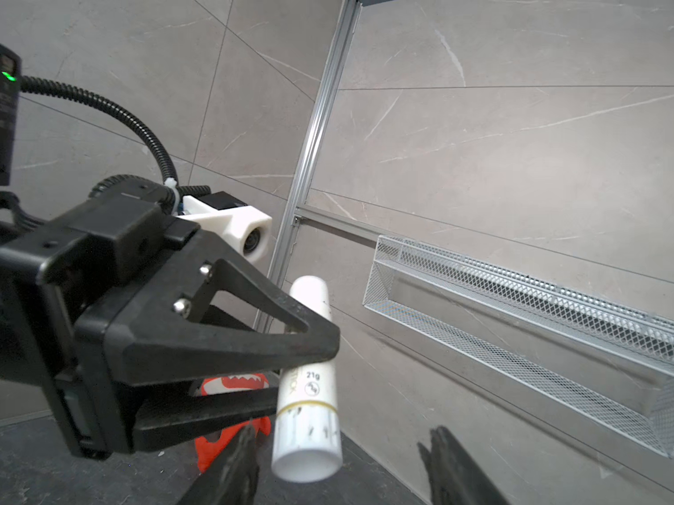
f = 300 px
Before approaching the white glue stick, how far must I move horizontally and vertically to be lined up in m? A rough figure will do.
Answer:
Move 0.01 meters left and 0.01 meters down to align with the white glue stick.
